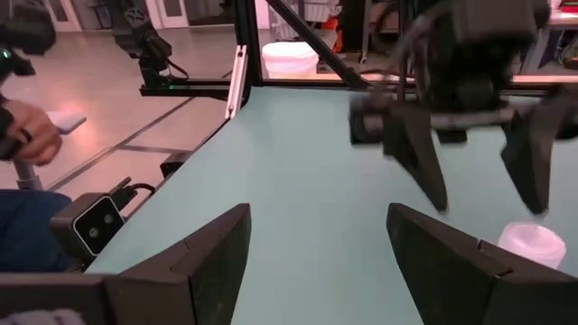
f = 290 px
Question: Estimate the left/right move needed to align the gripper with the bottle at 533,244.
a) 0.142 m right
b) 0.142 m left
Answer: a

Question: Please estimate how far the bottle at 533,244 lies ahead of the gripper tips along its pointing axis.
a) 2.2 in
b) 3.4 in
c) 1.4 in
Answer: a

